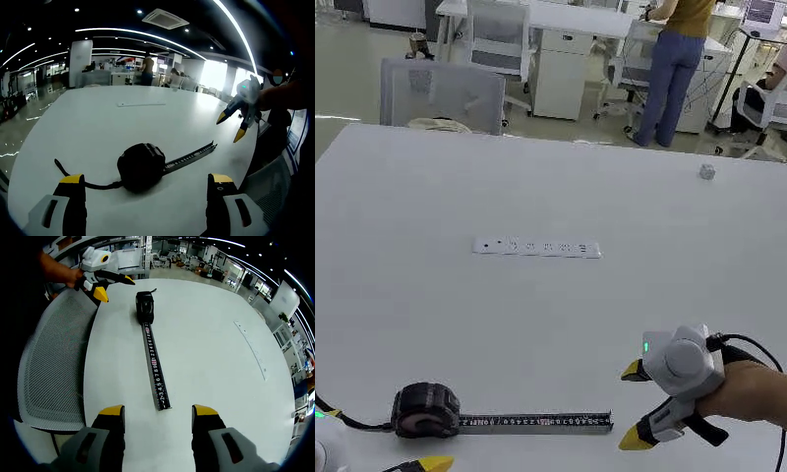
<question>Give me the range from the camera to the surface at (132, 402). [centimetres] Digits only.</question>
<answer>19.1</answer>
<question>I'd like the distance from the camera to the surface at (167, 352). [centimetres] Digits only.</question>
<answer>25.4</answer>
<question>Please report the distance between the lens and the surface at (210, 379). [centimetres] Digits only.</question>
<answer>22.7</answer>
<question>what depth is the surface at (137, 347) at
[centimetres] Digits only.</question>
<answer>25.4</answer>
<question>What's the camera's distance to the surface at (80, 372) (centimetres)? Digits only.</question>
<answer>22.4</answer>
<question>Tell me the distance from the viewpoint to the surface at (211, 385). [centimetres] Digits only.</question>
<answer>22.0</answer>
